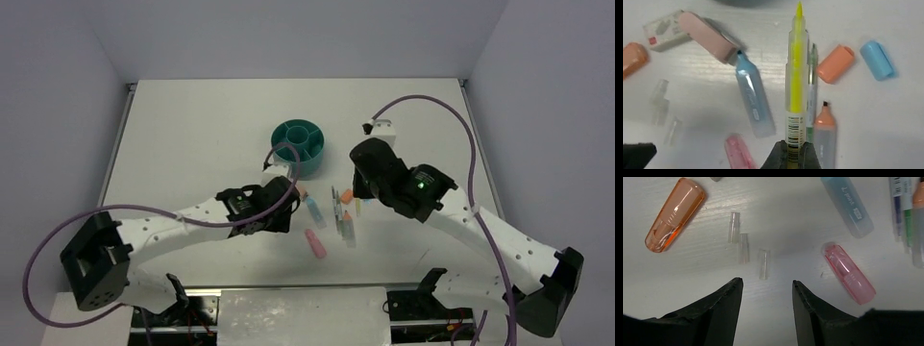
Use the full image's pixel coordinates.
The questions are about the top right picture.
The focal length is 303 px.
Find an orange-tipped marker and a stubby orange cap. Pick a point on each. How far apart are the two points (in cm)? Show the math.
Orange-tipped marker: at (824, 134), depth ≈ 33.6 cm
Stubby orange cap: at (835, 62), depth ≈ 32.1 cm
Gap across the image ≈ 7.8 cm
Depth gap = 33.6 − 32.1 = 1.5 cm
Straight-line distance = √(gap across the image² + depth gap²) = √(7.8² + 1.5²) = 7.9 cm
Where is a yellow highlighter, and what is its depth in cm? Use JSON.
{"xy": [797, 68], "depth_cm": 12.6}
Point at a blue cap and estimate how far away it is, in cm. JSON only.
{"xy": [876, 59], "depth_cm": 31.1}
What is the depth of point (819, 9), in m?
0.336
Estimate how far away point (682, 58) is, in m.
0.365
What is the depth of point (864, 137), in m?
0.337
